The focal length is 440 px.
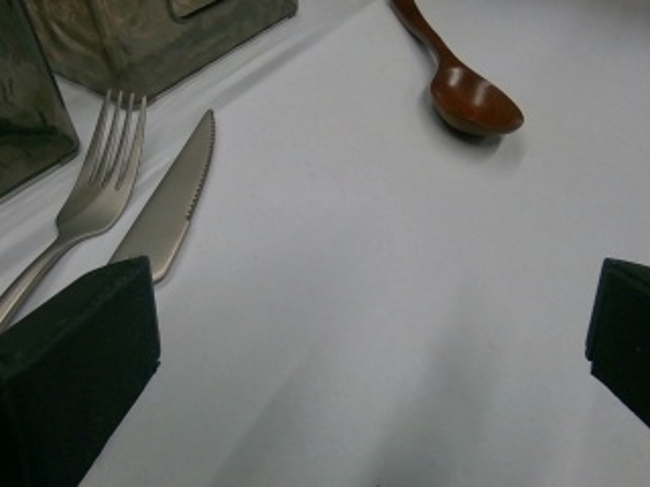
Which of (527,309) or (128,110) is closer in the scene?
(527,309)

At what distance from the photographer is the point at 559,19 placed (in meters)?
0.324

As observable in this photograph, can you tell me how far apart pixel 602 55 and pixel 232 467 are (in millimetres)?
333

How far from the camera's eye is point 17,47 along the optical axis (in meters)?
0.156

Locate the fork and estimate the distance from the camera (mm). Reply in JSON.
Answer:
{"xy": [94, 199], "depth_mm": 179}

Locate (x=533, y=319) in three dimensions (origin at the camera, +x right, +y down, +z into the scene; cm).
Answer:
(7.6, 2.8, 15.9)

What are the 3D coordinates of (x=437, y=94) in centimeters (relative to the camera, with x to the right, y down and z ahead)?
(5.8, -7.7, 22.6)

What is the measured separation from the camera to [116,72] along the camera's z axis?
204mm

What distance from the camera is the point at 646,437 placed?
13.5 centimetres

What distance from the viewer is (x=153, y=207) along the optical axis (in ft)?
0.583

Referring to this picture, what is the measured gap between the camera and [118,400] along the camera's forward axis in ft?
0.236

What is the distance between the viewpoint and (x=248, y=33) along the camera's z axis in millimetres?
264

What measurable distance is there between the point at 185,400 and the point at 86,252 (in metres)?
0.071

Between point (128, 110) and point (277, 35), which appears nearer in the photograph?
point (128, 110)

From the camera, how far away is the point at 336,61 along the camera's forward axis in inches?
10.37

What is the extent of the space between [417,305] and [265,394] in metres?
0.062

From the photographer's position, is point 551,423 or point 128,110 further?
point 128,110

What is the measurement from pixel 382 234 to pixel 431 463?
8.7 cm
